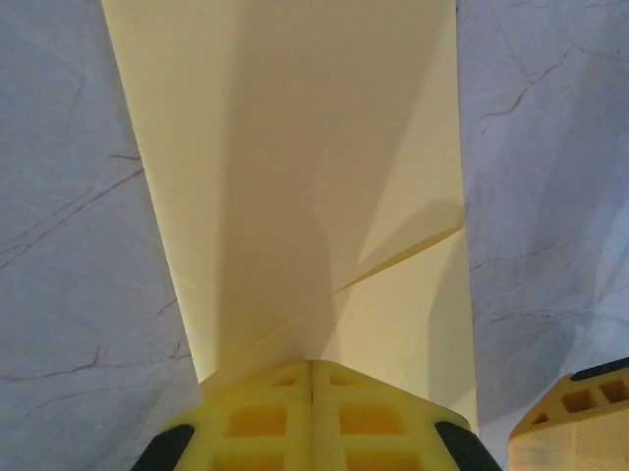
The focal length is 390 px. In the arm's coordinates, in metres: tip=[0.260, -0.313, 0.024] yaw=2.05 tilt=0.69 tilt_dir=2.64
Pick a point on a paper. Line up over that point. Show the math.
Paper: at (296, 123)
Where the gripper would land: (299, 374)
Offset right in the image ~ -0.002 m
Offset up in the image ~ 0.062 m
Image right, in the arm's axes = (cos(yaw), sin(yaw)) = (cos(2.05), sin(2.05)) = (-0.461, 0.887)
Image up, in the arm's axes = (-sin(yaw), cos(yaw)) = (-0.887, -0.461)
Move = offset right * image right + offset up * image up = -0.002 * (-0.461, 0.887) + 0.062 * (-0.887, -0.461) = (-0.054, -0.030) m
Goal = tip + move = (0.260, -0.313) + (-0.054, -0.030) = (0.206, -0.343) m
Distance to move = sqrt((-0.054)**2 + (-0.030)**2) = 0.062 m
Lined up to begin with (within 0.02 m)? 0.062 >= 0.02, so no
